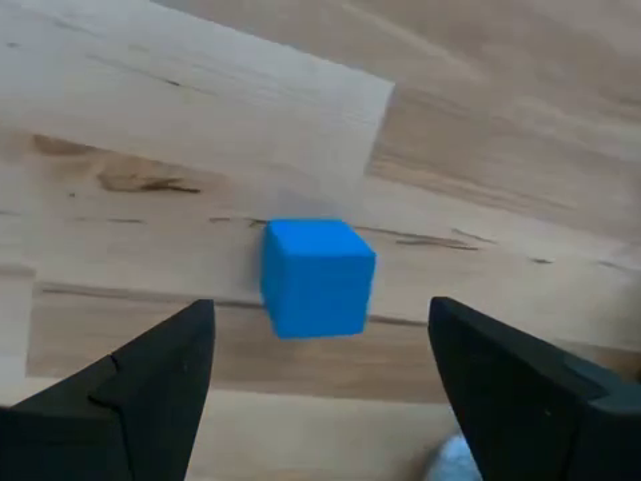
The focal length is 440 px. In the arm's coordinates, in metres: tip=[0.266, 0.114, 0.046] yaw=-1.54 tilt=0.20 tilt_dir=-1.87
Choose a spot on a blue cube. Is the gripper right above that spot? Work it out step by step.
Blue cube: pixel (315, 275)
Where the gripper would land: (303, 267)
Offset right in the picture ≈ 0.004 m
Offset up in the picture ≈ -0.003 m
Picture right, in the arm's axes = (cos(yaw), sin(yaw)) = (cos(-1.54), sin(-1.54)) = (0.031, -1.000)
Picture up, in the arm's axes = (-sin(yaw), cos(yaw)) = (1.000, 0.031)
Move = offset right × picture right + offset up × picture up = 0.004 × (0.031, -1.000) + (-0.003) × (1.000, 0.031) = (-0.003, -0.004) m
New position = tip + move = (0.266, 0.114) + (-0.003, -0.004) = (0.263, 0.110) m
Distance to move = √((-0.003)² + (-0.004)²) = 0.005 m
Lined up (within 0.02 m)? 0.005 < 0.02, so yes
